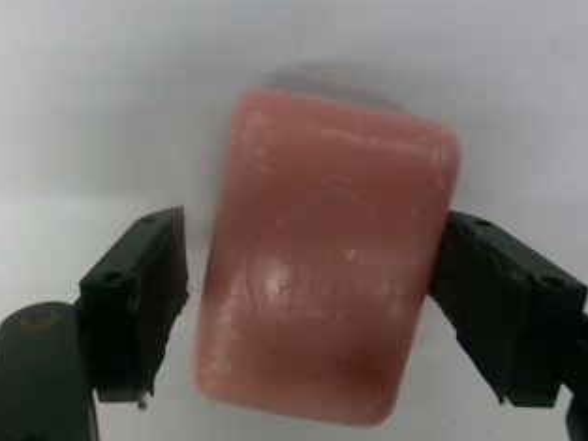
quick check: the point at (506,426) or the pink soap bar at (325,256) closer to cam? the pink soap bar at (325,256)
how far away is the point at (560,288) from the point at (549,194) about 6.8 cm
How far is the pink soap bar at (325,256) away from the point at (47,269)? about 8.7 cm
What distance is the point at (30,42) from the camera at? about 10.6 cm
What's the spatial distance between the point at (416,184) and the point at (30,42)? about 10.7 cm
